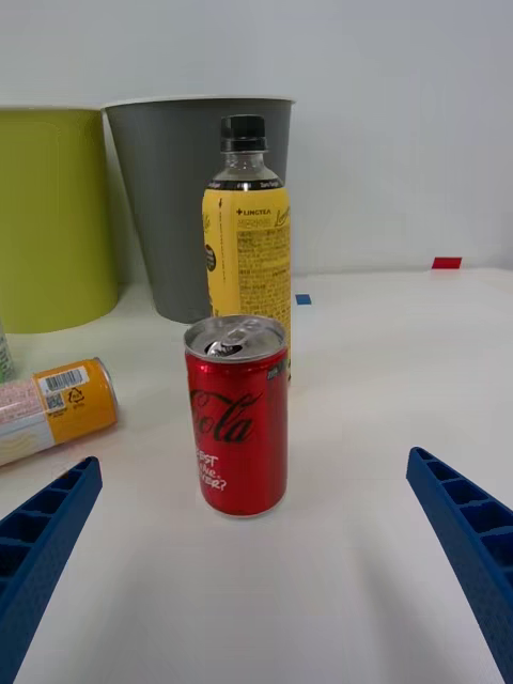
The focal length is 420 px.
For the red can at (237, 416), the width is 0.049 metres.
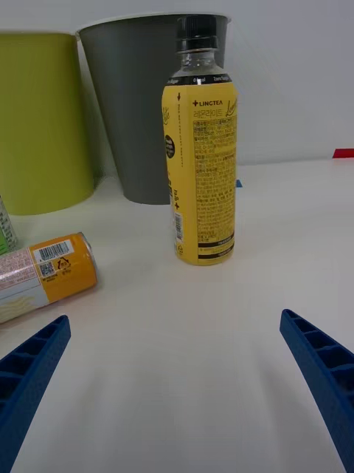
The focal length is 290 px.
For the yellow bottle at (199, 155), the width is 0.060 metres.
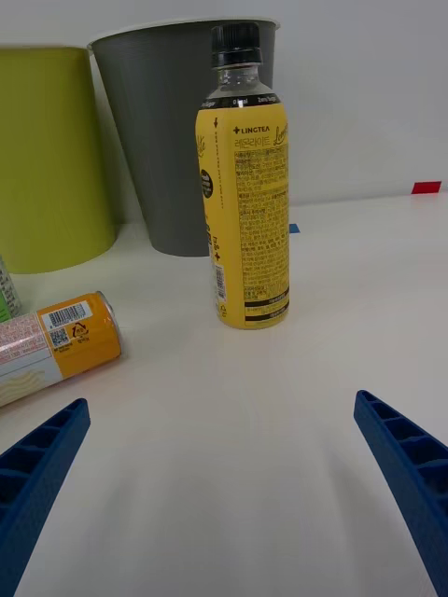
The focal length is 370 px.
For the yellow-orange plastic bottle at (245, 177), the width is 0.059 metres.
